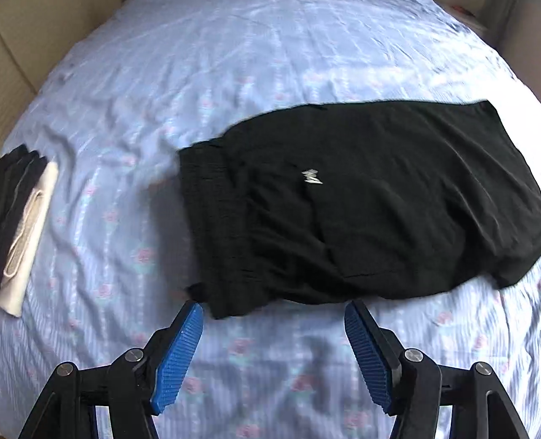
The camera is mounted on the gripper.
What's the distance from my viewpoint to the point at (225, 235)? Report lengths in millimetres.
Depth: 210 millimetres.
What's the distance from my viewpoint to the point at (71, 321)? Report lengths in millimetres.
Depth: 219 millimetres.
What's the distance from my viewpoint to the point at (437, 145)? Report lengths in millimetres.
Depth: 278 millimetres.
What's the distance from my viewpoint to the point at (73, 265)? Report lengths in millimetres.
Depth: 244 millimetres.
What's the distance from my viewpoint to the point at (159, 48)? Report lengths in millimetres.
Depth: 445 millimetres.
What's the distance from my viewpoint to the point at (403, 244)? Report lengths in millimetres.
Depth: 218 millimetres.
